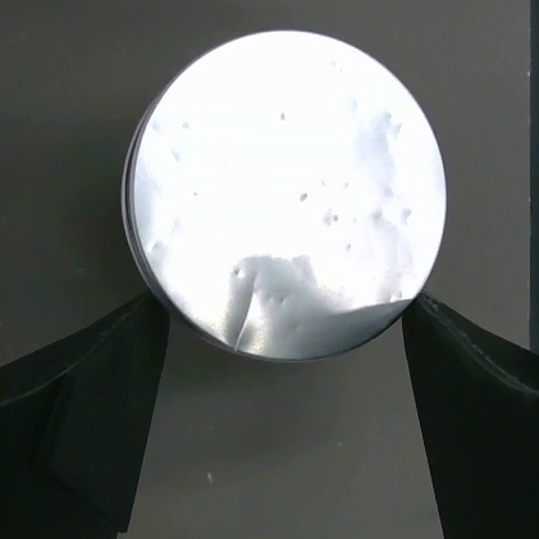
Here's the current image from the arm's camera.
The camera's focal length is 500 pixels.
1. the round silver-lidded jar less than 3 centimetres from the end effector fingertips
Write 1 for yes and 0 for no.
0
